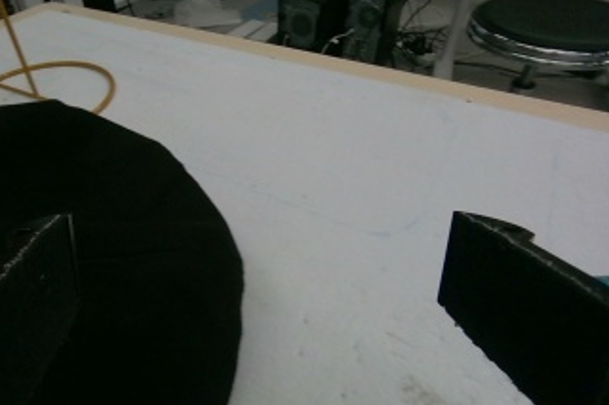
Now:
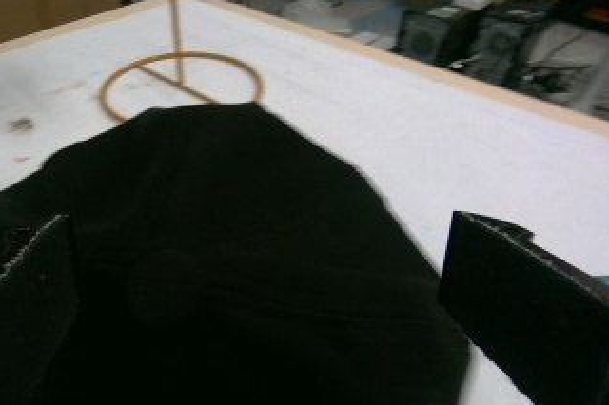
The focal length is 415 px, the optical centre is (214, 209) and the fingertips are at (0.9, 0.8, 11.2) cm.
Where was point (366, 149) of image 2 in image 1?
[210, 129]
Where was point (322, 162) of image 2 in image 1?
[124, 141]
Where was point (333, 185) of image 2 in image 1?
[134, 159]
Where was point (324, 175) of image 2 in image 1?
[125, 152]
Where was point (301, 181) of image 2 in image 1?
[101, 163]
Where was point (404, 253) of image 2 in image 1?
[195, 205]
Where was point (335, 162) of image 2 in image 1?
[138, 139]
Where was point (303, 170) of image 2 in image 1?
[103, 153]
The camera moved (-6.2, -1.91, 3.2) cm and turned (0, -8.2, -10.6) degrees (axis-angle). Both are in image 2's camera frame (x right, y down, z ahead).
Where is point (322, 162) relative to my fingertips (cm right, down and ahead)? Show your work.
In image 1: (124, 141)
Lens distortion: small
With the camera's turn undone = (124, 141) rotated by (0, 8.2, 10.6) degrees = (198, 133)
Parallax in x = 198 − 322 = -124 px
Pixels from centre = 198 − 214 = -16 px
Depth = (focal length × move right − pixels from centre × move ahead) ÷ parallax = (415 × (-6.2) − (-16) × 3.2) ÷ (-124) = (-2573 − (-51.2)) ÷ (-124) = -2521.8 ÷ (-124) = 20.3 cm
Right of the camera = (x − centre x) × depth ÷ focal length = (322 − 214) × 20.3 ÷ 415 = 5.3 cm
Down from the camera = (y − centre y) × depth ÷ focal length = (162 − 209) × 20.3 ÷ 415 = -2.3 cm
From the fingertips = (right, down, depth) − fingertips = (5.3, -2.3, 20.3) − (0.9, 0.8, 11.2) = (4.4, -3.1, 9.1) cm
Between the fingers? no
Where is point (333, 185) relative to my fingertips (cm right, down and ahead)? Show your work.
In image 1: (134, 159)
Lens distortion: small
With the camera's turn undone = (134, 159) rotated by (0, 8.2, 10.6) degrees = (204, 152)
Parallax in x = 204 − 333 = -129 px
Pixels from centre = 204 − 214 = -10 px
Depth = (focal length × move right − pixels from centre × move ahead) ÷ parallax = (415 × (-6.2) − (-10) × 3.2) ÷ (-129) = (-2573 − (-32)) ÷ (-129) = -2541 ÷ (-129) = 19.7 cm
Right of the camera = (x − centre x) × depth ÷ focal length = (333 − 214) × 19.7 ÷ 415 = 5.6 cm
Down from the camera = (y − centre y) × depth ÷ focal length = (185 − 209) × 19.7 ÷ 415 = -1.1 cm
From the fingertips = (right, down, depth) − fingertips = (5.6, -1.1, 19.7) − (0.9, 0.8, 11.2) = (4.7, -1.9, 8.5) cm
Between the fingers? no
